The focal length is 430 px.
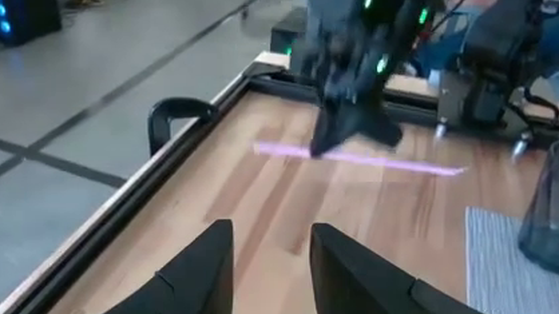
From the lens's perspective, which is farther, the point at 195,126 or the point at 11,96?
the point at 11,96

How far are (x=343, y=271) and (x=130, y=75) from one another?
2.949 metres

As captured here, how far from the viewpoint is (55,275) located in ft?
1.213

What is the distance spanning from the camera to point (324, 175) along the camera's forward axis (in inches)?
22.14

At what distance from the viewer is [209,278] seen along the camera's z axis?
2.81 inches

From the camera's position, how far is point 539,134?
651 mm

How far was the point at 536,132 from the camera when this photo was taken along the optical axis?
651 mm

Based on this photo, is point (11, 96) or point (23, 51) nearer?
point (11, 96)

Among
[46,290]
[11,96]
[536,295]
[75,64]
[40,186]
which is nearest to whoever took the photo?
[46,290]

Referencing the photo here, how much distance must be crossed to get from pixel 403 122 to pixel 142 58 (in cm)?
271.0

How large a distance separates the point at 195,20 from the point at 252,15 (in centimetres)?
53.0

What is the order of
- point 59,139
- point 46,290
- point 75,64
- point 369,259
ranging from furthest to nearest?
point 75,64
point 59,139
point 46,290
point 369,259

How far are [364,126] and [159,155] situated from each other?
258 millimetres

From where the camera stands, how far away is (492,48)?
0.598 m

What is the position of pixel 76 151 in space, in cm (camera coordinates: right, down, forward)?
(-99.3, -2.6, 203.8)

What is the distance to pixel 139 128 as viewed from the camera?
88.99 inches

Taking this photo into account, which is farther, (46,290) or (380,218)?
(380,218)

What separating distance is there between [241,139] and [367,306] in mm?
550

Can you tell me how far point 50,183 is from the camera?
71.39 inches

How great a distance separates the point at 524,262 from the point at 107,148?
6.442 ft

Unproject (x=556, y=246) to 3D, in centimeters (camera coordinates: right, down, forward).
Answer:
(26.6, 8.7, 43.7)

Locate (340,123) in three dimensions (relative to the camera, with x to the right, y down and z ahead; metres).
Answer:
(0.059, -0.033, 0.441)

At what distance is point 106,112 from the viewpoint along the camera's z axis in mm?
2378
